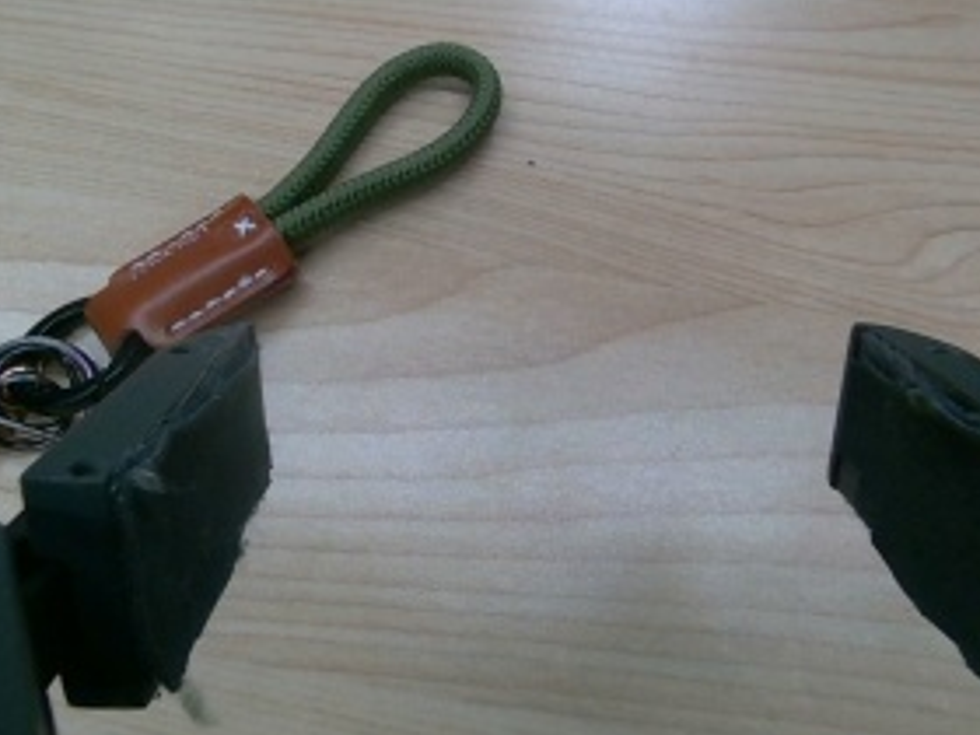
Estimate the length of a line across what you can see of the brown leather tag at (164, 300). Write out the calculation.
Actual span ≈ 3.8 cm
Endpoints: (103, 338), (276, 232)
Apparent span = √((276 − 103)² + (338 − 232)²) = 203 px
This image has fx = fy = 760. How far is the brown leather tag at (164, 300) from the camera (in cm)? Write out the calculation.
Depth = focal length × actual span / apparent span = 760 × 3.8 / 203 = 14.2 cm
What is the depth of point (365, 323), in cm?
15.8
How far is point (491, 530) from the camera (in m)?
0.141
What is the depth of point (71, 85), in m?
0.182
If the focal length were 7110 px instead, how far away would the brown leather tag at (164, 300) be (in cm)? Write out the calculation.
Depth = focal length × actual span / apparent span = 7110 × 3.8 / 203 = 133.1 cm
